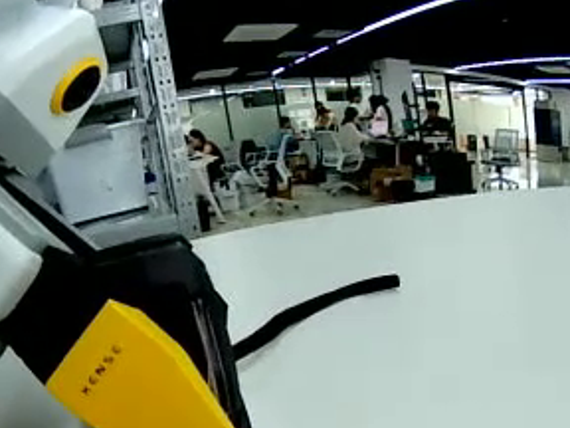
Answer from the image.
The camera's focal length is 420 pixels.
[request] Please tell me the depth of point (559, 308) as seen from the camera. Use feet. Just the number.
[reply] 0.8
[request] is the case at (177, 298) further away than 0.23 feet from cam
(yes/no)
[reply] Yes
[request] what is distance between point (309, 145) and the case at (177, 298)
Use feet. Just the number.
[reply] 18.6
